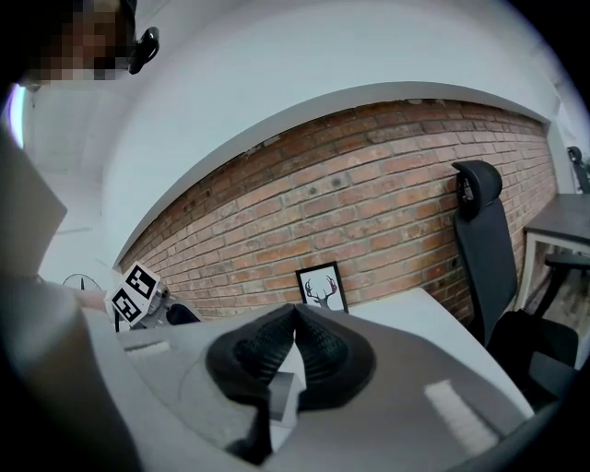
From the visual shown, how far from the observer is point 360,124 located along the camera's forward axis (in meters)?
0.395

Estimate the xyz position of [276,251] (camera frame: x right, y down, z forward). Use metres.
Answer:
(-0.079, 0.066, 0.523)

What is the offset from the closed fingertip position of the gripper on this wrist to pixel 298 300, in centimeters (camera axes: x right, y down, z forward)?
(1.2, 21.5, 41.9)

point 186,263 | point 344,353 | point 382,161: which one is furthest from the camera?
point 186,263

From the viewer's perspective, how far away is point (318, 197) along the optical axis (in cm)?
46.7

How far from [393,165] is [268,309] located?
1.774ft

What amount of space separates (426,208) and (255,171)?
64.3 centimetres

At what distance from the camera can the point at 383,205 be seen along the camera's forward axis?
0.417 meters

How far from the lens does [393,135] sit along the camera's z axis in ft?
1.227

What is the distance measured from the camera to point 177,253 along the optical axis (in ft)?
2.235

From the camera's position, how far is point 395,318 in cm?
33.4

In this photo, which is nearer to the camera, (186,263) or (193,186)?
(193,186)

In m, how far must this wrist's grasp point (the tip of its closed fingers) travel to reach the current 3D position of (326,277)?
0.389

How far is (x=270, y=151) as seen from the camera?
1.580ft

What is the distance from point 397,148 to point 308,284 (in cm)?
57.8

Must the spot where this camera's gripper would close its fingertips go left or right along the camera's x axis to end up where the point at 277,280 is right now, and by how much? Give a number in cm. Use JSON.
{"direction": "left", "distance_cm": 7.3}

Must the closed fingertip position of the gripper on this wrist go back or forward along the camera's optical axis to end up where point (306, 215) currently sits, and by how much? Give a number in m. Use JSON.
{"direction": "forward", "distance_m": 0.374}

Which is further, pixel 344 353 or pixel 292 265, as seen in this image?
pixel 292 265

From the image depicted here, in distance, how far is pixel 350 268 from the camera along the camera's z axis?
46.5 centimetres

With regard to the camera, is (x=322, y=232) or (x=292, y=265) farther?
(x=292, y=265)

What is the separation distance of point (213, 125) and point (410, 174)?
2.312ft

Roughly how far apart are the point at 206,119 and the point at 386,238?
77.5 centimetres

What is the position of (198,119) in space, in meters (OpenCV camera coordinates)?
(-0.383, -0.447, 0.382)

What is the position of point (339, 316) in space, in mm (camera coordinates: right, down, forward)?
(28, 55, 83)

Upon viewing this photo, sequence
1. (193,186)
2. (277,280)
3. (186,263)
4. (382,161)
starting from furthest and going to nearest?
(186,263), (193,186), (277,280), (382,161)

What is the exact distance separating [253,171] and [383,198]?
0.485 metres

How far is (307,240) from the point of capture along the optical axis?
49.1 centimetres
